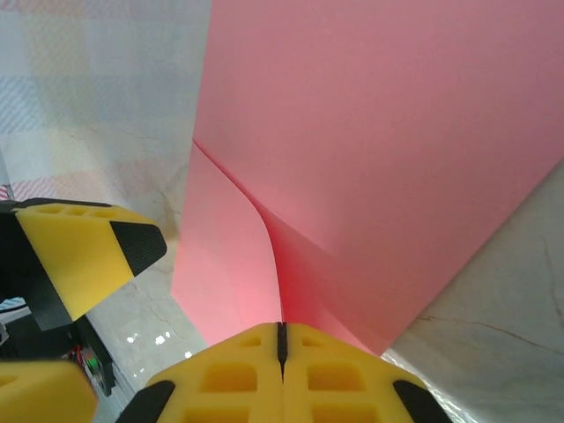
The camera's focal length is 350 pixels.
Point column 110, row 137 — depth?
Estimated at 0.190 m.
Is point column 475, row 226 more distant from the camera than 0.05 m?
yes
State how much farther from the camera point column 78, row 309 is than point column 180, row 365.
By about 0.093 m.
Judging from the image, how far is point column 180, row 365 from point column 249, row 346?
Best guess: 0.016 m.
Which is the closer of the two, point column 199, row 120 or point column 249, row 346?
That's point column 249, row 346.
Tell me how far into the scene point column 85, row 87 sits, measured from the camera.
0.194 m.
